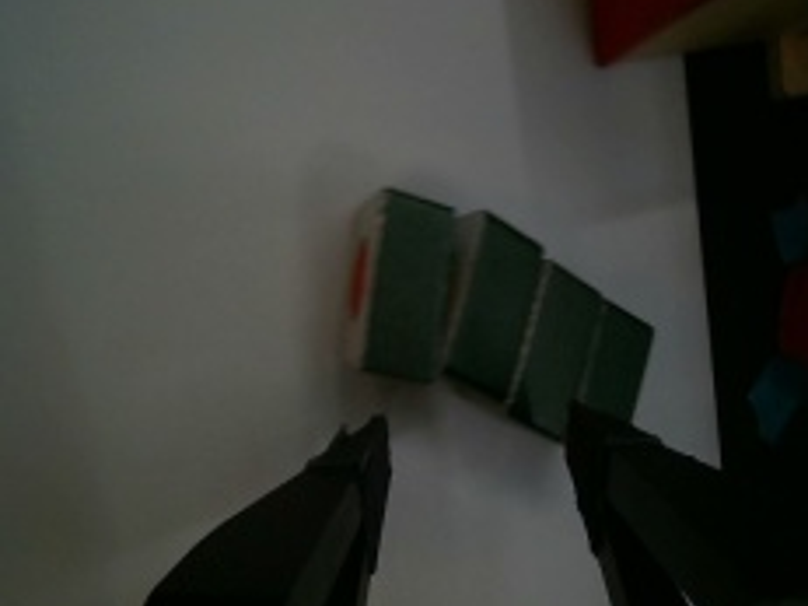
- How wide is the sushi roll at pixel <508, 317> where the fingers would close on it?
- It measures about 22 millimeters.
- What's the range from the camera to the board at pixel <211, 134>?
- 154 millimeters from the camera.
